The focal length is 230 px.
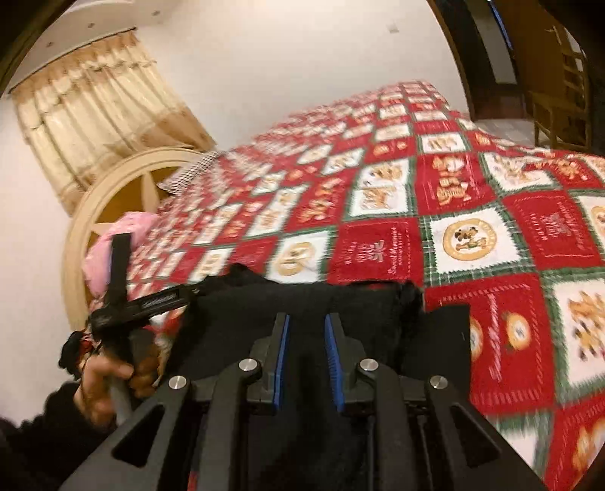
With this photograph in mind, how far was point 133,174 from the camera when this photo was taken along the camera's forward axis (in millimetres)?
1356

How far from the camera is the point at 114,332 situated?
0.166 m

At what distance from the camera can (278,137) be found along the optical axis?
1.000 m

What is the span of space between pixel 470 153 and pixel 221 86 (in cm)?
230.6

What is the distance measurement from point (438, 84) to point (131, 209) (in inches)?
107.94

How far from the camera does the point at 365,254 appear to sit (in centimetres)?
22.8

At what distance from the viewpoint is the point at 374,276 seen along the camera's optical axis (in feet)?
0.657

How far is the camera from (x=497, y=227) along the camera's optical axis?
15.1 centimetres

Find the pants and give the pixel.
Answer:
(302,301)

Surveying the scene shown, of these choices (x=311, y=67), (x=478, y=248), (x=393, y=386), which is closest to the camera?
(x=393, y=386)

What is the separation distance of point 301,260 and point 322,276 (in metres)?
0.043

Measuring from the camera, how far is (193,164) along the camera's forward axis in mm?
1586

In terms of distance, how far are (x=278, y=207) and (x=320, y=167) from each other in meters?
0.130

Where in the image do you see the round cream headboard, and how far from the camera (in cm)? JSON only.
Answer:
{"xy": [124, 178], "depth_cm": 129.5}

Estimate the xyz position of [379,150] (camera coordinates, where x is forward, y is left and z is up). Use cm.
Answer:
(37.8, -13.7, 20.1)

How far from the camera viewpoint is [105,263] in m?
0.887

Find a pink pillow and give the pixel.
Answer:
(98, 266)

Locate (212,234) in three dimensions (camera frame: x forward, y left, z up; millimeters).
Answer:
(486, 206, 57)

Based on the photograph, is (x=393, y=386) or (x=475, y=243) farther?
(x=475, y=243)

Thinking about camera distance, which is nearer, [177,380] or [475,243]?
[177,380]
